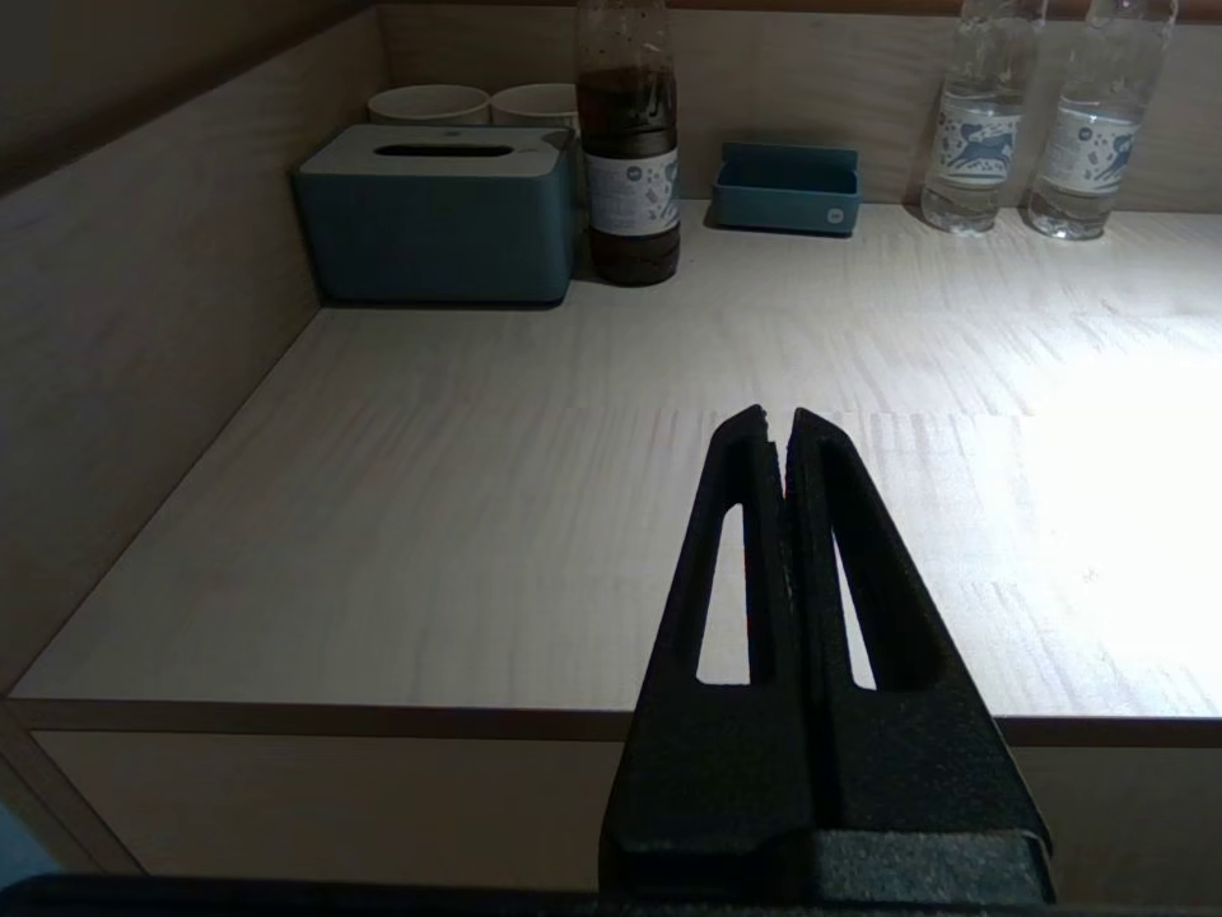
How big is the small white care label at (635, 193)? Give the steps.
Real size ≈ 5.7 cm
Edge pixels: (590, 197), (675, 191)
Size in the image = √((675 − 590)² + (197 − 191)²) = 85 px
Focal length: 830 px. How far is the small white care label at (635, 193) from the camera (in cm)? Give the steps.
Depth = focal length × real size ÷ size in the image = 830 × 5.7 ÷ 85 = 55.7 cm
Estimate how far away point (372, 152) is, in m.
0.54
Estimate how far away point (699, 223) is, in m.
0.69
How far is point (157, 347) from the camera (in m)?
0.39
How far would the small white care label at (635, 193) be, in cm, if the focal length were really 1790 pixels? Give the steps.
Depth = focal length × real size ÷ size in the image = 1790 × 5.7 ÷ 85 = 120.0 cm
